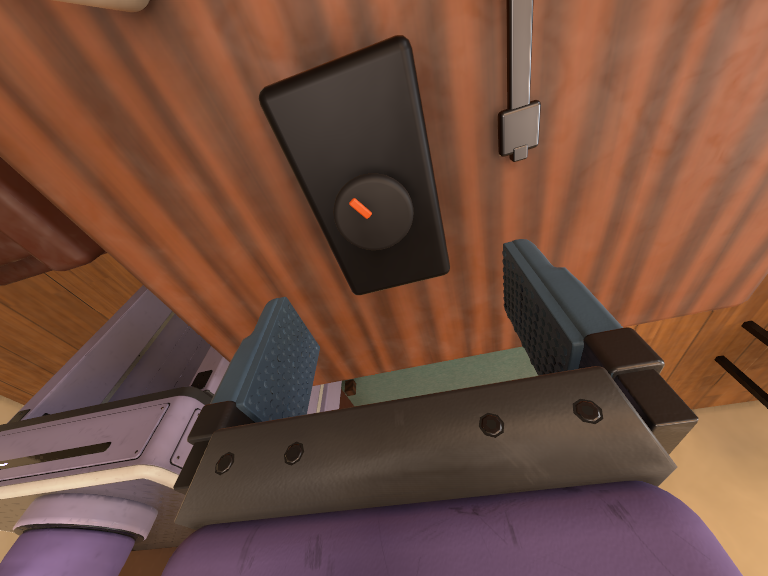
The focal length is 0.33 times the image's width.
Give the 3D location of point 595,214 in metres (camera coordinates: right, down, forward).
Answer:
(0.246, -0.085, 0.327)

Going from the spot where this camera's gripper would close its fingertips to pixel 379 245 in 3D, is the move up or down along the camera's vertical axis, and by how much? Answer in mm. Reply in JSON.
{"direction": "up", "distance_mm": 39}

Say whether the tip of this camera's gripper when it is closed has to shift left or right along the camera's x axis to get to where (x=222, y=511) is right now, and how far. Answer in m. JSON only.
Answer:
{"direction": "left", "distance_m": 0.040}

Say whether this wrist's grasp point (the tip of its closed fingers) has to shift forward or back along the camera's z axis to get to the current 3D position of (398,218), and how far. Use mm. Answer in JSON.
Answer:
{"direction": "forward", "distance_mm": 71}

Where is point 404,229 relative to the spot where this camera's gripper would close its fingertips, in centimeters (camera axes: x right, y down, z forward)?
(0.9, -5.0, 7.7)

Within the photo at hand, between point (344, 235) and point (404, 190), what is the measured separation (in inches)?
2.15

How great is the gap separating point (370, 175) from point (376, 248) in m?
0.055

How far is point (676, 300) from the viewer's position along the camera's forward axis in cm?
42.1

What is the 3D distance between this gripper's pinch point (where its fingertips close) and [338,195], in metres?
0.100

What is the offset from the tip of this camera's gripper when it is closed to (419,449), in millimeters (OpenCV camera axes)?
(0, 26, -75)

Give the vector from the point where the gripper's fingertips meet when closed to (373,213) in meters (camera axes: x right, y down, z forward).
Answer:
(-0.014, -0.059, 0.068)

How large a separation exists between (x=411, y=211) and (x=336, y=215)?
0.053 metres

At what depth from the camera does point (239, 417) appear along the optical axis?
8.8 centimetres

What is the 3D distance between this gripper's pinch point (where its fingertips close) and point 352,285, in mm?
145

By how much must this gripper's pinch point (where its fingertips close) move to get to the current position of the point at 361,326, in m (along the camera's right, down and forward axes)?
(-0.042, 0.054, 0.310)

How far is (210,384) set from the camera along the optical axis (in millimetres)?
568

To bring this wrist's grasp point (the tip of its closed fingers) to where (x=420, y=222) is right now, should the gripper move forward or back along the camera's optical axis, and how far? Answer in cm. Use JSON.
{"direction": "forward", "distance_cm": 9.8}

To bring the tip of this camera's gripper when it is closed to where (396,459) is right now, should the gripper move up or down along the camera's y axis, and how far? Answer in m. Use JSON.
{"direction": "down", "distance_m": 0.028}

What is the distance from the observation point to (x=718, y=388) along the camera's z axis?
218.8 cm

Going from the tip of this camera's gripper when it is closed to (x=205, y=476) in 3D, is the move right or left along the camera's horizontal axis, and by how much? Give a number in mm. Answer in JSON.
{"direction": "left", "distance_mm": 48}
